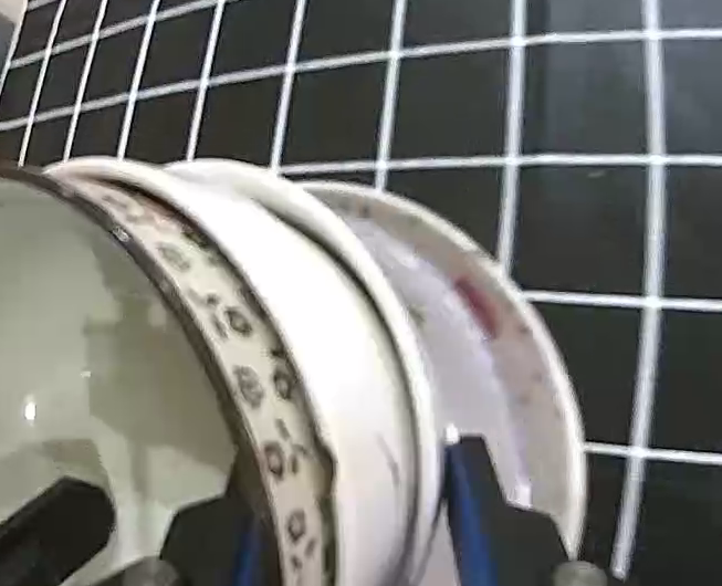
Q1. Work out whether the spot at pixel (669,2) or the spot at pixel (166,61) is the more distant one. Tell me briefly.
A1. It's the spot at pixel (166,61).

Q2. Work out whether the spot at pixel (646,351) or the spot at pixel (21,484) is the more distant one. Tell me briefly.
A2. It's the spot at pixel (646,351).

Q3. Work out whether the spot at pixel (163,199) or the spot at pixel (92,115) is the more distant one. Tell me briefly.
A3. It's the spot at pixel (92,115).

